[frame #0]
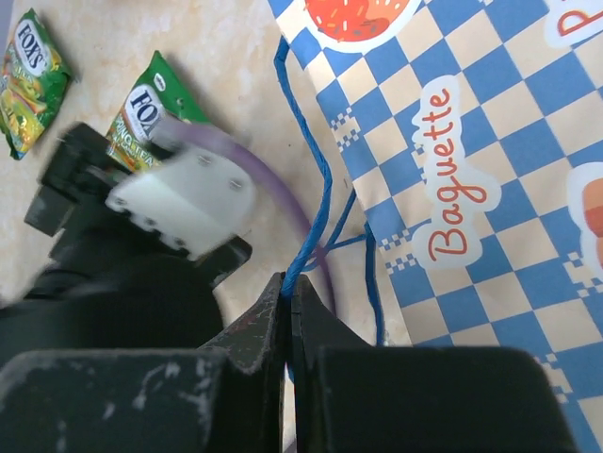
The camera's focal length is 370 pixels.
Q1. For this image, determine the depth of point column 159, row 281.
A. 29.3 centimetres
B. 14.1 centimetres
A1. B. 14.1 centimetres

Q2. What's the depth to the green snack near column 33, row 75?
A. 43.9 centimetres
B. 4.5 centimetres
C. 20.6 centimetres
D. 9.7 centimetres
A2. A. 43.9 centimetres

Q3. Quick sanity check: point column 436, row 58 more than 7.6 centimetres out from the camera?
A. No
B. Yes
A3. B. Yes

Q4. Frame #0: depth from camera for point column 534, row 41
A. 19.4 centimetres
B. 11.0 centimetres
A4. B. 11.0 centimetres

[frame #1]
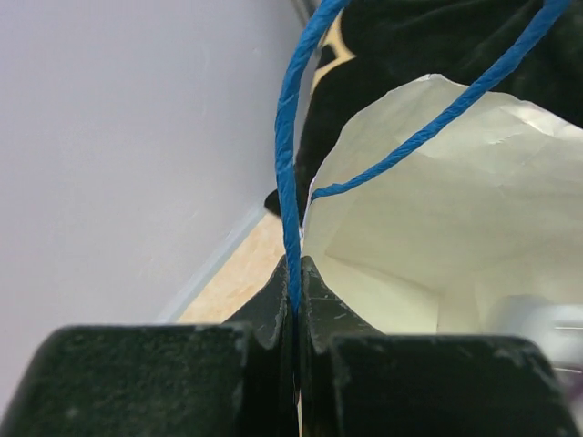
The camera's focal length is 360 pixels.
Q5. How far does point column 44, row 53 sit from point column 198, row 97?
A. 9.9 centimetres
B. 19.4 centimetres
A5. B. 19.4 centimetres

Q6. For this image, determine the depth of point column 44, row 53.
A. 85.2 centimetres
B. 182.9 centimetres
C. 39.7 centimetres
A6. C. 39.7 centimetres

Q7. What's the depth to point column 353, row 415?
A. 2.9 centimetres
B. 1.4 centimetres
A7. A. 2.9 centimetres

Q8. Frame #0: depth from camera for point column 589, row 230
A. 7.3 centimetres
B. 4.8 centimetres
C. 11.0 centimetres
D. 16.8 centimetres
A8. C. 11.0 centimetres

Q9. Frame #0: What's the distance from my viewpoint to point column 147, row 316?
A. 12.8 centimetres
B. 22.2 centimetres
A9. A. 12.8 centimetres

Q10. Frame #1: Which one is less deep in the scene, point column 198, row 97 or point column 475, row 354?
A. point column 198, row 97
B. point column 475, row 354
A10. B. point column 475, row 354

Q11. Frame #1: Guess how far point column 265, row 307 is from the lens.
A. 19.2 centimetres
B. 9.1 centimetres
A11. B. 9.1 centimetres

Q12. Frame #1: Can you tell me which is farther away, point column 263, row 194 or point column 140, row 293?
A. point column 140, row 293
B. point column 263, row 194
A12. B. point column 263, row 194

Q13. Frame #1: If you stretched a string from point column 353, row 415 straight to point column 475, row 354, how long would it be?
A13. 1.3 centimetres

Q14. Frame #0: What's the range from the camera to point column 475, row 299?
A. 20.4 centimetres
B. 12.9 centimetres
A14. B. 12.9 centimetres

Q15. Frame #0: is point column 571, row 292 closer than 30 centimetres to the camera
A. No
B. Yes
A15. B. Yes

